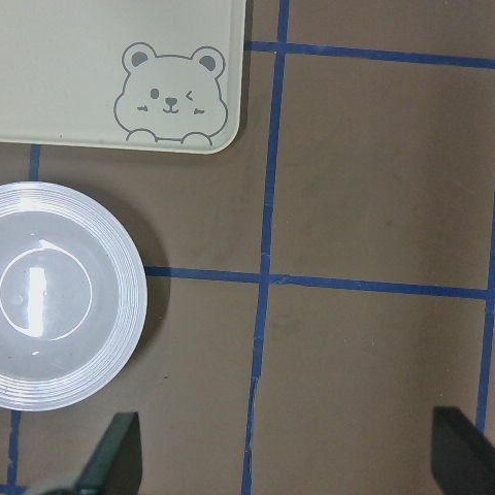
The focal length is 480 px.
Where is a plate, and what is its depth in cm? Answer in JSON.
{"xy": [33, 284], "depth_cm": 49.1}
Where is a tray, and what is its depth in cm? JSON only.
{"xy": [138, 74], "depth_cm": 49.0}
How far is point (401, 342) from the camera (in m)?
0.500
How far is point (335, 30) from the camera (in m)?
0.493
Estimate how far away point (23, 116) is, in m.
0.490
